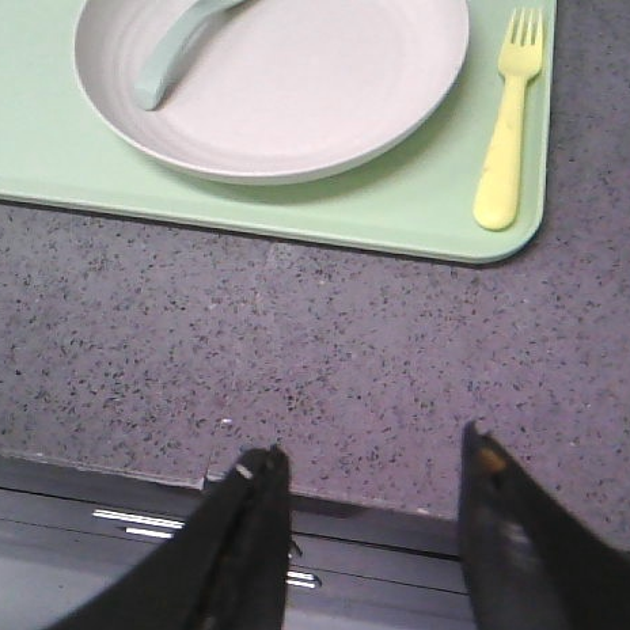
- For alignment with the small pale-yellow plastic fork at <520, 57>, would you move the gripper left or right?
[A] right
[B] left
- [A]
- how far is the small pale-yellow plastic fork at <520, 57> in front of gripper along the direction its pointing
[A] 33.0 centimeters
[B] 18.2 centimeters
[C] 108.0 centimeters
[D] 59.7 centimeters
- [A]
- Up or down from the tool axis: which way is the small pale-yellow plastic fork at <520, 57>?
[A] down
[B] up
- [B]
